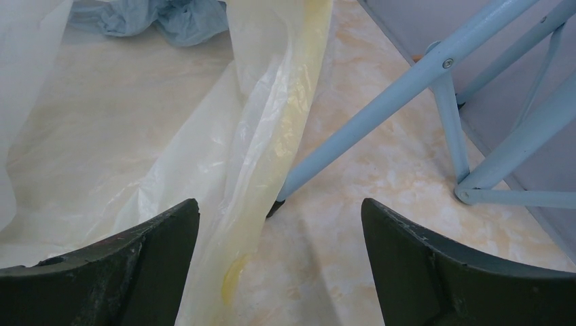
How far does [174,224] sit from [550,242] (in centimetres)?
28.1

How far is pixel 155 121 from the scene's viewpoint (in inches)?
10.61

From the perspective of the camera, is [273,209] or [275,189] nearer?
[275,189]

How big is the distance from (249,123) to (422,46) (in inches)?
12.67

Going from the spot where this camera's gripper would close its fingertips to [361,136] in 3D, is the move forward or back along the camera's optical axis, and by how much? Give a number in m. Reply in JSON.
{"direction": "forward", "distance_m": 0.021}

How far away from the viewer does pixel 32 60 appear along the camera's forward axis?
0.697 feet

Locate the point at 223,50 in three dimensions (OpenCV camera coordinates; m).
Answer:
(-0.073, -0.130, 0.333)

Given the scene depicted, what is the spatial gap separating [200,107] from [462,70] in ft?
1.022

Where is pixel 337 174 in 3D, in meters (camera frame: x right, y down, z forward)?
(0.042, 0.008, 0.254)

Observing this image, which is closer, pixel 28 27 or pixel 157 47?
pixel 28 27

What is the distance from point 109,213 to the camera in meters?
0.214

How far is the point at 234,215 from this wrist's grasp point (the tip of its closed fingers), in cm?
4.1

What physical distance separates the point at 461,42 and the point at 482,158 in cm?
18.5

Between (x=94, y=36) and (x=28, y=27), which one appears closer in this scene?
(x=28, y=27)

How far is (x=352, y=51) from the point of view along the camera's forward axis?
0.353m

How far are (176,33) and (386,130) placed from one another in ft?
0.811

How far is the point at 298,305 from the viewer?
0.631 ft

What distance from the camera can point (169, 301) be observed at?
110 millimetres

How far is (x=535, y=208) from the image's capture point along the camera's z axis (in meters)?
0.247

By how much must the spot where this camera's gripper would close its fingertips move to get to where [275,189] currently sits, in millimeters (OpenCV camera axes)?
(-4, -4, 43)

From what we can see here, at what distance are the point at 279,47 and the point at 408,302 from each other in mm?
202

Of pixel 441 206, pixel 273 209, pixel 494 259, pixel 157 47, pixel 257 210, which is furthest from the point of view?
pixel 157 47

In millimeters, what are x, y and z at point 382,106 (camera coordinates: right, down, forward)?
(51, -31, 157)

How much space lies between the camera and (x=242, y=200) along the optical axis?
0.182 m

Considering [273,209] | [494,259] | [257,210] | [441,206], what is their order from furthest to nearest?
1. [441,206]
2. [273,209]
3. [257,210]
4. [494,259]

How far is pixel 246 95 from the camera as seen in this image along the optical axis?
25.4 centimetres

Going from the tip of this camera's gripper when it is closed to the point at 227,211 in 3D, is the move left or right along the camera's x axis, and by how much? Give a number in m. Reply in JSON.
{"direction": "left", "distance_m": 0.034}
